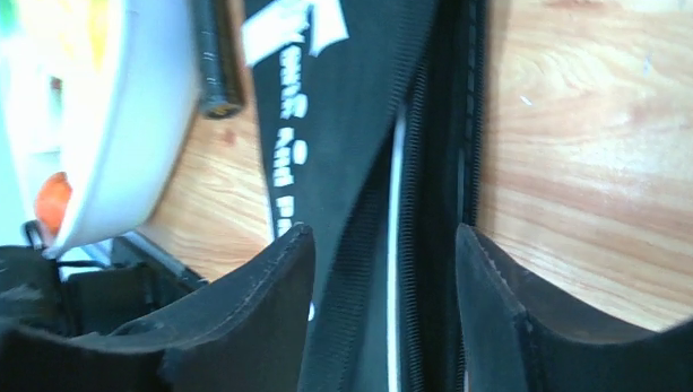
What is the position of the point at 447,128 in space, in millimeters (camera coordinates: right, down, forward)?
(42, -28, 197)

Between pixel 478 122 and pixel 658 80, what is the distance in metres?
0.068

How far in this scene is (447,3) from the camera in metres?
0.191

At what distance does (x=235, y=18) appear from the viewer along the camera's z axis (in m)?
0.357

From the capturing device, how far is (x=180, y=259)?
429mm

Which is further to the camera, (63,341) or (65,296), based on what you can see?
(65,296)

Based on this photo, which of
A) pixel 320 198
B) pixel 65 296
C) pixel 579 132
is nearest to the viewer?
pixel 579 132

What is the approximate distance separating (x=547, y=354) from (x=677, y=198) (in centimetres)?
12.4

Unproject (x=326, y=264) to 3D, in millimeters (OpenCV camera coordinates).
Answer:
(-9, 31, 225)

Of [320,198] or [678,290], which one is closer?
[678,290]

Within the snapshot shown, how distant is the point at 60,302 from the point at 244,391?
359mm

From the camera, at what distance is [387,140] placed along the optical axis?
7.76 inches

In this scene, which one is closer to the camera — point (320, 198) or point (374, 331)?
point (374, 331)

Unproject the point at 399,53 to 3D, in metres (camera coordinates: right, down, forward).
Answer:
(0.022, -0.059, 0.196)

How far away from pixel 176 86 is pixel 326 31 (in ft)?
0.577

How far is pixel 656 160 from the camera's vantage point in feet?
0.514

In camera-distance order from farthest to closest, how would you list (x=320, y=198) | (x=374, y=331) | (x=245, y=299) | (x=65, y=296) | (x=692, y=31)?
(x=65, y=296) > (x=320, y=198) > (x=374, y=331) > (x=692, y=31) > (x=245, y=299)

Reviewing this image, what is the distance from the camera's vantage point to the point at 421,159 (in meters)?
0.191

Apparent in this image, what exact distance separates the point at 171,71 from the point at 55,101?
222 millimetres

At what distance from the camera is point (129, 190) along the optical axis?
1.319 feet

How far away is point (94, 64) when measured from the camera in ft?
1.088

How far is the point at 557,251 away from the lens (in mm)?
183

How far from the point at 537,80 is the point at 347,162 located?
87mm
